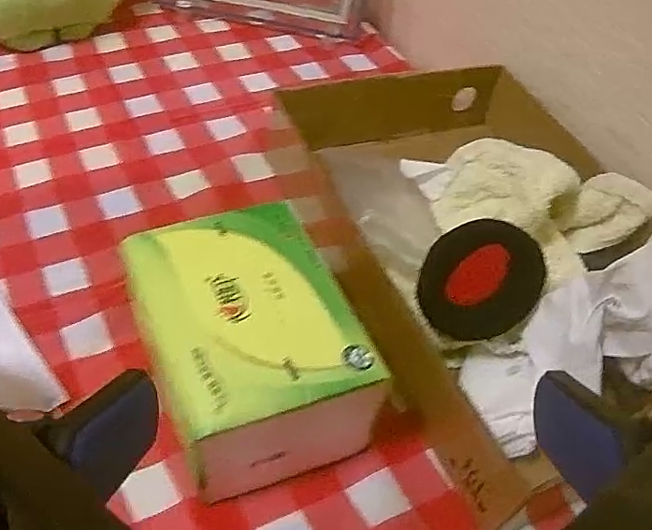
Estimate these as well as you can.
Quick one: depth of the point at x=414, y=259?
about 16.3 in

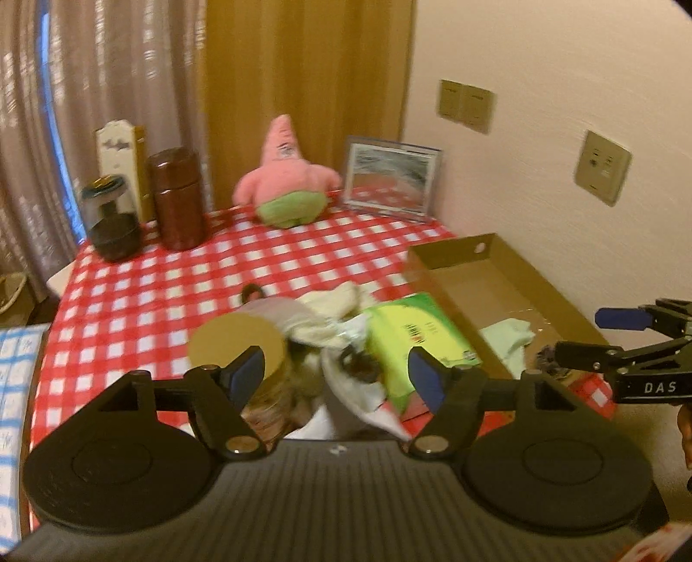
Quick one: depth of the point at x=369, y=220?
about 28.8 in

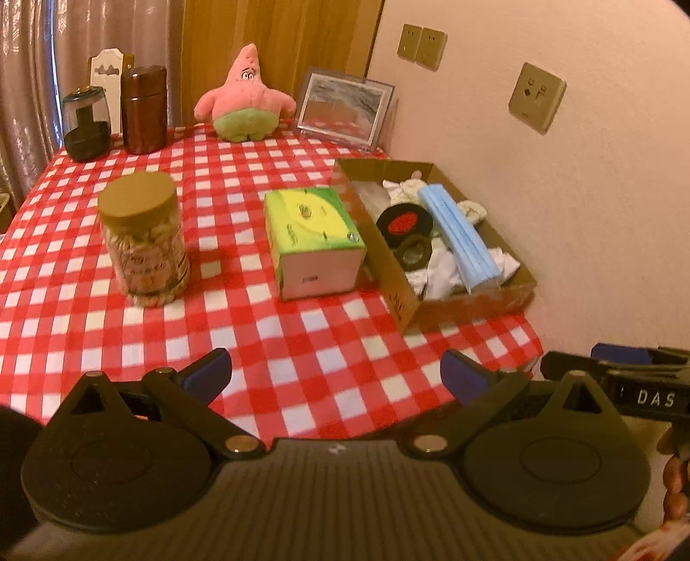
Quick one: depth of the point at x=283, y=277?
about 14.0 in

